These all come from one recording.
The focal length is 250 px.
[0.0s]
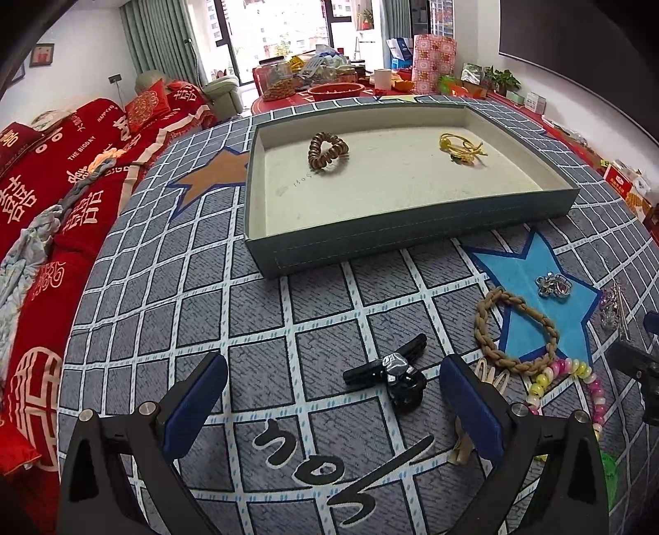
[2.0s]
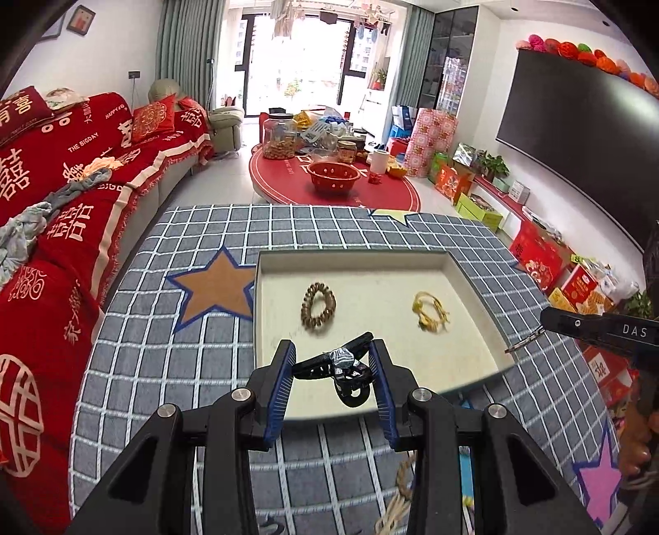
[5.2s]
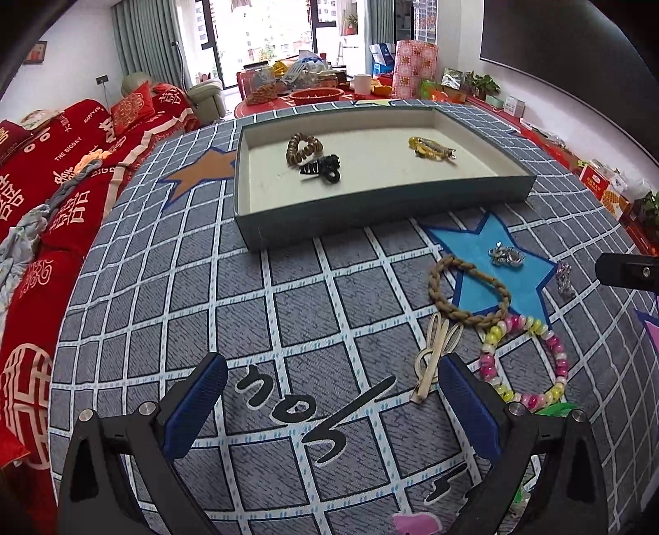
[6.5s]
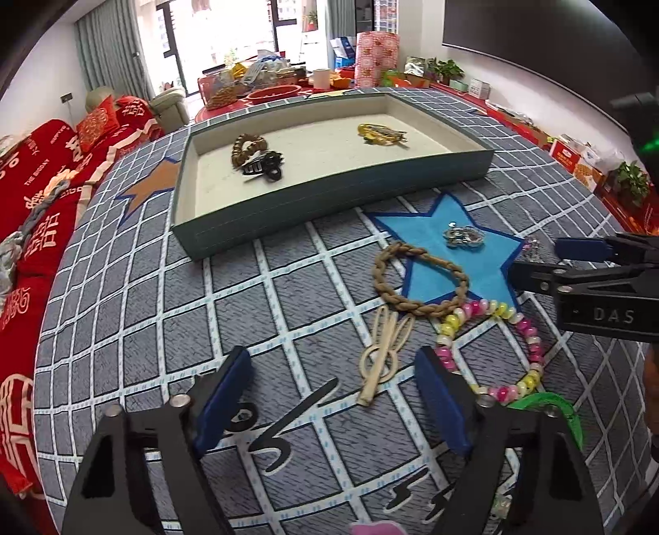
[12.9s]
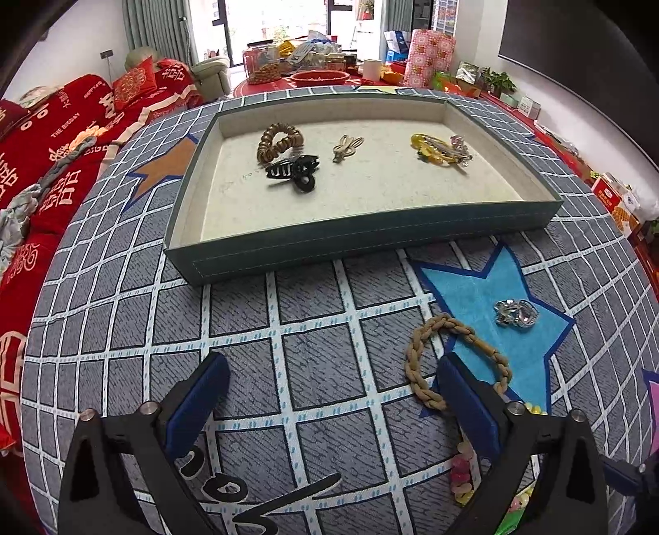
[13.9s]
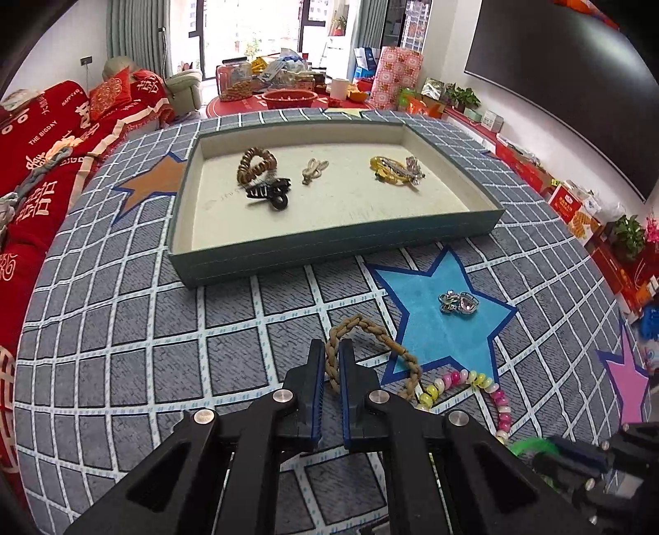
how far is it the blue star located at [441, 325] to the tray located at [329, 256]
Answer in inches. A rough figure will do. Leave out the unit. 4
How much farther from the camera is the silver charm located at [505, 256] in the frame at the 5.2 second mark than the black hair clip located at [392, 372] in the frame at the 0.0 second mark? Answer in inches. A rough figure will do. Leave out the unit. 2
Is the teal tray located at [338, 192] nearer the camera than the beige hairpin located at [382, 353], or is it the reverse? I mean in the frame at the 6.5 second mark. beige hairpin
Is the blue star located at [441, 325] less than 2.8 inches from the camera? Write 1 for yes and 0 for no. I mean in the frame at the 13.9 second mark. 0
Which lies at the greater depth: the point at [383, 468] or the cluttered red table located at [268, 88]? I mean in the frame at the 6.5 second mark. cluttered red table located at [268, 88]
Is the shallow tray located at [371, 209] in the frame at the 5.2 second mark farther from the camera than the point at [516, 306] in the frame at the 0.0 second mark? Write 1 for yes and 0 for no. 1
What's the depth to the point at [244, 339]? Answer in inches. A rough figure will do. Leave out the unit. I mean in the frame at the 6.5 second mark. 5
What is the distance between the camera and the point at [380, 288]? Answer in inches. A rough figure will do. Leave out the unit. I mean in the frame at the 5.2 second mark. 6
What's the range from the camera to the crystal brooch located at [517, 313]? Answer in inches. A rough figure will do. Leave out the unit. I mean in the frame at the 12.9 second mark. 5
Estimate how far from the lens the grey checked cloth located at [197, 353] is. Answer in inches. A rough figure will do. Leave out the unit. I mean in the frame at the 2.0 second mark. 9
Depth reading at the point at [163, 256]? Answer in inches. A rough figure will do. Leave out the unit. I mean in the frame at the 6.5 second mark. 7
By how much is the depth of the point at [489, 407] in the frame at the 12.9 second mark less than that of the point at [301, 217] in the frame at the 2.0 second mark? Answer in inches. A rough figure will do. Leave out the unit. 16
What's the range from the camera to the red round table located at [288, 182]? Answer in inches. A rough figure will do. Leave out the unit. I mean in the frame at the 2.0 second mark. 34
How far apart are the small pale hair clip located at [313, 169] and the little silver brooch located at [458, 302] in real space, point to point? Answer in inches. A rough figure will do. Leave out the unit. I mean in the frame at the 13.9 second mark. 7
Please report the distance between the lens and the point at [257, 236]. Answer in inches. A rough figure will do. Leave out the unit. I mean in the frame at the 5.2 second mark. 7
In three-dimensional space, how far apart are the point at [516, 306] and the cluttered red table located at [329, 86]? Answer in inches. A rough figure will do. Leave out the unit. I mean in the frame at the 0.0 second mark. 36
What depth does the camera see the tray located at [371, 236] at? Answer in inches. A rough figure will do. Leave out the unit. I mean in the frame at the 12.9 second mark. 5
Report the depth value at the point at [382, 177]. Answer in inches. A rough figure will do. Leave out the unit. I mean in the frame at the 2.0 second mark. 41
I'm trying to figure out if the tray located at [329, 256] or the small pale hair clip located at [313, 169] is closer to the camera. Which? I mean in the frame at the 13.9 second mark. tray
